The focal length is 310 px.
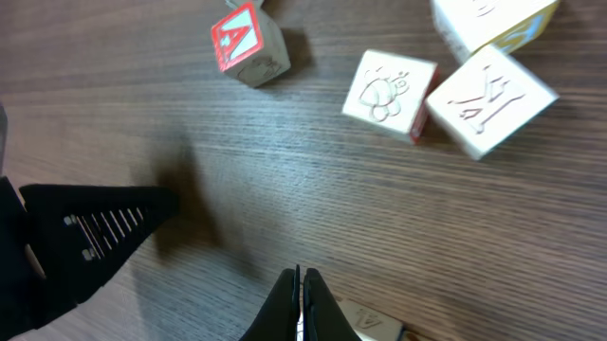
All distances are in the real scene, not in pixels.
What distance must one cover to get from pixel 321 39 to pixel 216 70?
3.09 inches

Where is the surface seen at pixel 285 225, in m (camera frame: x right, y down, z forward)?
(-0.009, 0.033, 0.180)

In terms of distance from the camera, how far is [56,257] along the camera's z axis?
0.152 m

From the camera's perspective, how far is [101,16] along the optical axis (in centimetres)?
28.5

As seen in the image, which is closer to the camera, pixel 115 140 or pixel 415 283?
pixel 415 283

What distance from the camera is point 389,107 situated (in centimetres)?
12.6

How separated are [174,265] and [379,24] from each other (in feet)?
0.670

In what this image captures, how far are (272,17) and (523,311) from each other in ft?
0.660

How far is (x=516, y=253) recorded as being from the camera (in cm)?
13.0

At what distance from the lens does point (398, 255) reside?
15.1 centimetres

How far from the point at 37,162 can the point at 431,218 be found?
383 millimetres

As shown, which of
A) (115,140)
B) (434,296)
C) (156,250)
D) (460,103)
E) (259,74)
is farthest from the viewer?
(115,140)

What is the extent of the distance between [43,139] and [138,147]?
6.29 inches

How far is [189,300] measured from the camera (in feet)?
0.692

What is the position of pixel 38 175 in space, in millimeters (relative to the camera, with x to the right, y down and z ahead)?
(-274, 7, 318)

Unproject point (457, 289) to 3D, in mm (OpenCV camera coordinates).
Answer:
(71, 55, 139)

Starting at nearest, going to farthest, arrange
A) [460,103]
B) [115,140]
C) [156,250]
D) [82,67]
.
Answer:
[460,103] → [156,250] → [115,140] → [82,67]

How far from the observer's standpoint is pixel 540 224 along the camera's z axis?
0.126 m

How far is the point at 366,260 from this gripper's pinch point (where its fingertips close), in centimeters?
7.3

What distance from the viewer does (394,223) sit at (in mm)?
153

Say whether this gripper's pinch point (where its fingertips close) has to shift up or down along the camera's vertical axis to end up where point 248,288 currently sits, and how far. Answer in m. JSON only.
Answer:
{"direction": "down", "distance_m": 0.039}

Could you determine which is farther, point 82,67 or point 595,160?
point 82,67

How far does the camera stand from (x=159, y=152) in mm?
232

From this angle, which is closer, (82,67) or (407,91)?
(407,91)

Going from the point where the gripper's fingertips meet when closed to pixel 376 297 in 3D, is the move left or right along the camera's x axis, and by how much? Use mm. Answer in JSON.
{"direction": "right", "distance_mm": 38}

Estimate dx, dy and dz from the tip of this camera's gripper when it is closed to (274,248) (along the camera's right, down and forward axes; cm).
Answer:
(-1.5, 1.2, 8.8)

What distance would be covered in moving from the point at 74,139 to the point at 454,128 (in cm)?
32.5
